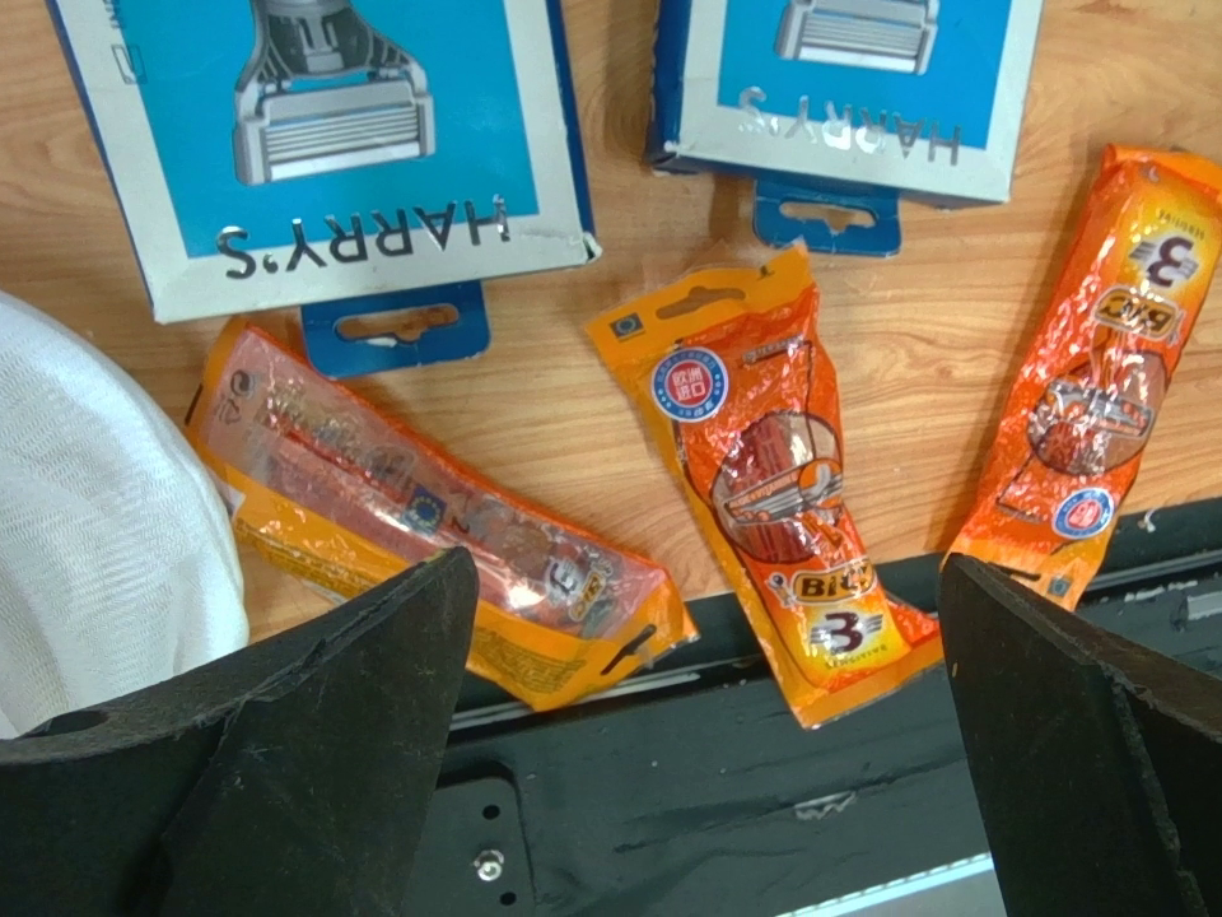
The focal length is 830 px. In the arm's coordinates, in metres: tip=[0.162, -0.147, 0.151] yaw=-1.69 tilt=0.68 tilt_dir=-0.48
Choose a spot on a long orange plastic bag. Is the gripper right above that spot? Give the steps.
Long orange plastic bag: pixel (708, 345)
Spot straight below the gripper: (593, 422)
Offset right in the picture ≈ 0.035 m
Offset up in the picture ≈ 0.027 m
Picture right, in the arm's axes = (cos(yaw), sin(yaw)) = (cos(-1.69), sin(-1.69)) = (-0.119, -0.993)
Picture up, in the arm's axes = (-sin(yaw), cos(yaw)) = (0.993, -0.119)
Move = offset right · picture right + offset up · picture up = 0.035 · (-0.119, -0.993) + 0.027 · (0.993, -0.119) = (0.023, -0.038) m
Target = tip + move = (0.162, -0.147) + (0.023, -0.038) = (0.185, -0.185) m
Distance to move = √(0.023² + (-0.038)²) = 0.044 m
Lined up (within 0.02 m)? 0.044 ≥ 0.02, so no
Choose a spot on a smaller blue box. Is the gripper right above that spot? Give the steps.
Smaller blue box: pixel (838, 97)
Spot straight below the gripper: (593, 422)
Offset right in the picture ≈ 0.069 m
Offset up in the picture ≈ 0.102 m
Picture right, in the arm's axes = (cos(yaw), sin(yaw)) = (cos(-1.69), sin(-1.69)) = (-0.119, -0.993)
Picture up, in the arm's axes = (-sin(yaw), cos(yaw)) = (0.993, -0.119)
Move = offset right · picture right + offset up · picture up = 0.069 · (-0.119, -0.993) + 0.102 · (0.993, -0.119) = (0.093, -0.081) m
Target = tip + move = (0.162, -0.147) + (0.093, -0.081) = (0.255, -0.228) m
Distance to move = √(0.093² + (-0.081)²) = 0.123 m
Lined up (within 0.02 m)? 0.123 ≥ 0.02, so no
